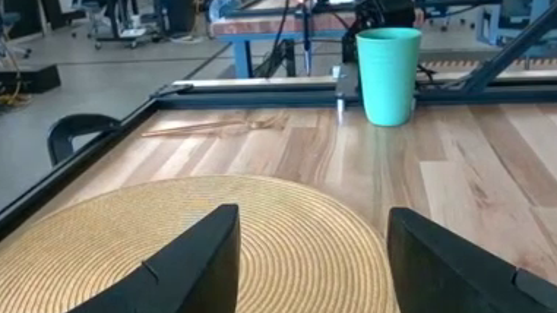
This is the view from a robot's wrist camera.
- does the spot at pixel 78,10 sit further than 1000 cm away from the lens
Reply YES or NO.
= NO.
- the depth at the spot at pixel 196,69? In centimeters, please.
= 410.8
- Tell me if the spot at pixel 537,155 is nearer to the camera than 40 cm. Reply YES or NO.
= NO.
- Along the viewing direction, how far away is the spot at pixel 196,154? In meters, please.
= 0.618
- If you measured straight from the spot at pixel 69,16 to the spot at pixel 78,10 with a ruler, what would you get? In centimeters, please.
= 11.5
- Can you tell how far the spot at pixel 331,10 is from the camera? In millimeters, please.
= 1637
